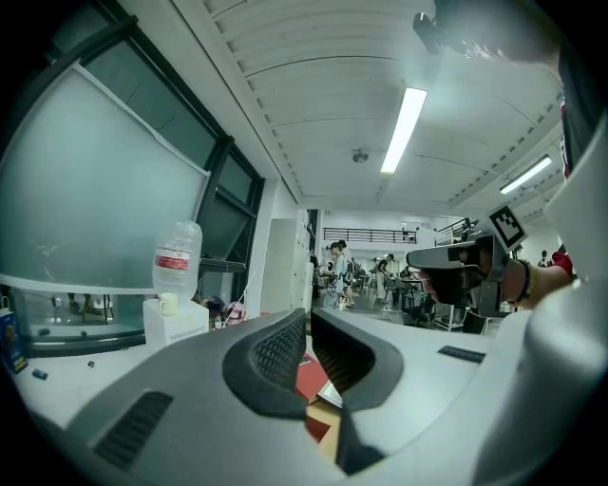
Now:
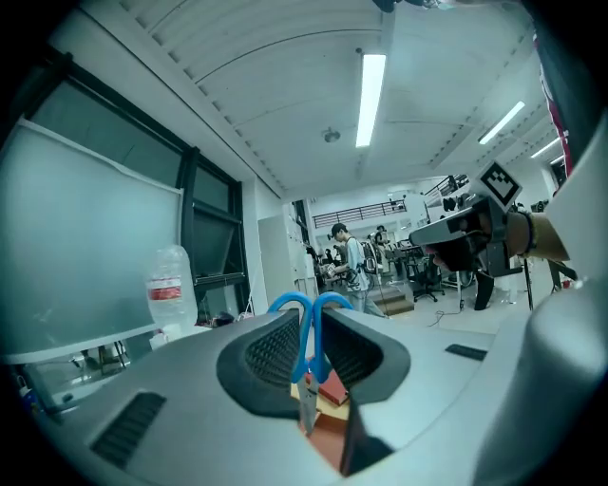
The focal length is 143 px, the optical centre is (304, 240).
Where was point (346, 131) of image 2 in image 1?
[374, 155]
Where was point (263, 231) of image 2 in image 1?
[274, 230]
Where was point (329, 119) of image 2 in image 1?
[361, 140]
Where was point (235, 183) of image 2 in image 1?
[259, 179]
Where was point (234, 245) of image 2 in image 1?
[243, 236]
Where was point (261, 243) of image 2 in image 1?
[270, 241]
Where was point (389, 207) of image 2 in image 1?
[400, 236]
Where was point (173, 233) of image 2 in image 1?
[190, 210]
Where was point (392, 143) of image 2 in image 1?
[416, 175]
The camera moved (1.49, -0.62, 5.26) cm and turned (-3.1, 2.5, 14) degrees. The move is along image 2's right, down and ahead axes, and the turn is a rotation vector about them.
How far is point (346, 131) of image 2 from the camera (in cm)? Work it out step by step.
In image 1: (374, 155)
Lens distortion: too large to triangulate
Estimated depth ≈ 170.0 cm
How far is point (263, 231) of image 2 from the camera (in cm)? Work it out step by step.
In image 1: (274, 230)
Lens distortion: small
Corrected for the turn = (274, 230) rotated by (3.1, -2.5, -14) degrees = (265, 231)
Shift in x = 265 - 263 = 2 px, too small to triangulate
Estimated depth ≈ 193.4 cm
